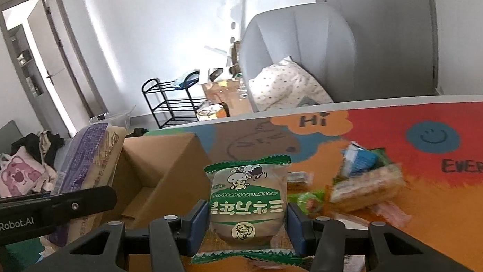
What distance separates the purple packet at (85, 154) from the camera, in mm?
About 164 mm

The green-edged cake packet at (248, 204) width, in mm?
About 41 mm

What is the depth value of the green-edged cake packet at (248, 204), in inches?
About 5.2 in

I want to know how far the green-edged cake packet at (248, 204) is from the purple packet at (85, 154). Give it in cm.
About 12.6 cm

